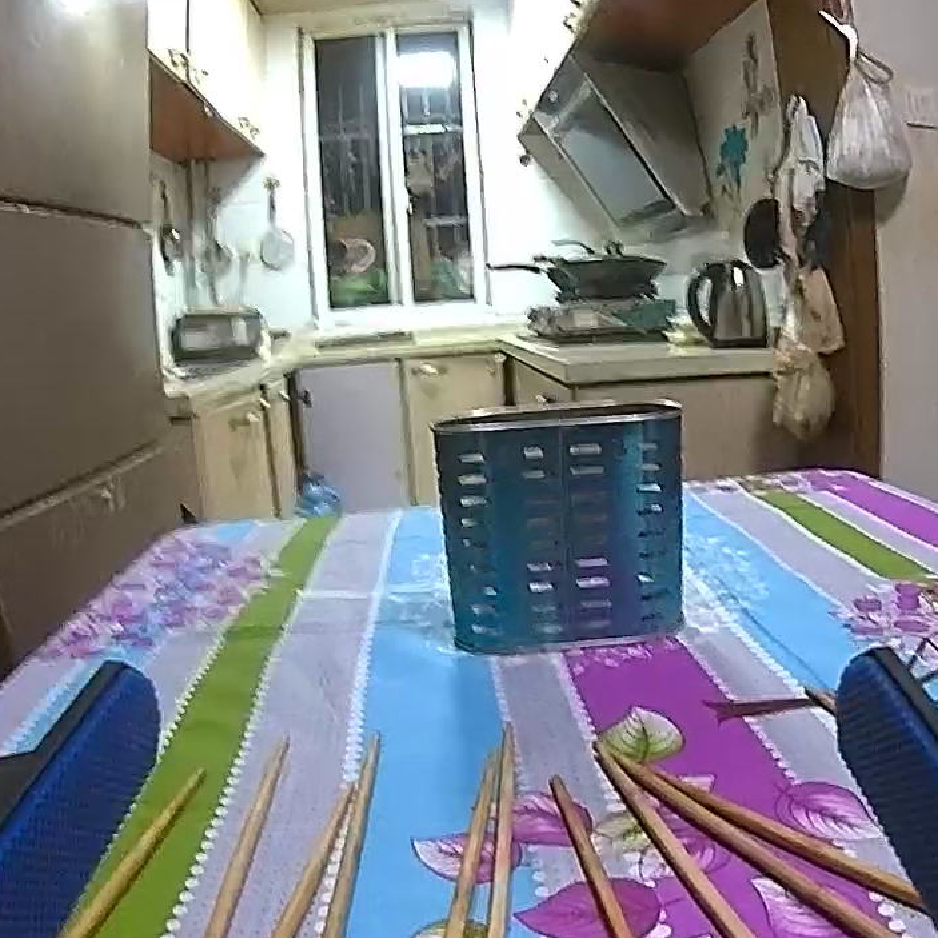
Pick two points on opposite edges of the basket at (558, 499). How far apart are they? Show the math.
Physical size ≈ 14.2 cm
Opposite edges: (445, 534), (680, 518)
Size in pixels = √((680 − 445)² + (534 − 518)²) = 236 px
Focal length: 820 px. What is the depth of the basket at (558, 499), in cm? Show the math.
Distance from the camera = focal length × physical size / size in pixels = 820 × 14.2 / 236 = 49.3 cm
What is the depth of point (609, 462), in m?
0.473
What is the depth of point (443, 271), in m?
3.643
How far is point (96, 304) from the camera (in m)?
1.006
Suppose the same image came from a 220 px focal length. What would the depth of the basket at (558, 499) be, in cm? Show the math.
Distance from the camera = focal length × physical size / size in pixels = 220 × 14.2 / 236 = 13.2 cm
